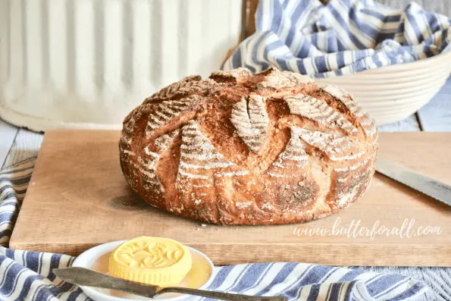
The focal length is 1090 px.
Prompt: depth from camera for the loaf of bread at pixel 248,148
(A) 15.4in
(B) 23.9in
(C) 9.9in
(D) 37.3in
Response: (D)

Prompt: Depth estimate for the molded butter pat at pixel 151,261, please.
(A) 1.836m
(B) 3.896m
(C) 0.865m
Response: (C)

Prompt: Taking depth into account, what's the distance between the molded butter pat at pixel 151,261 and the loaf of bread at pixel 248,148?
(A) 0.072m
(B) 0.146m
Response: (B)

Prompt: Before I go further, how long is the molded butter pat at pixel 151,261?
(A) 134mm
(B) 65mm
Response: (B)

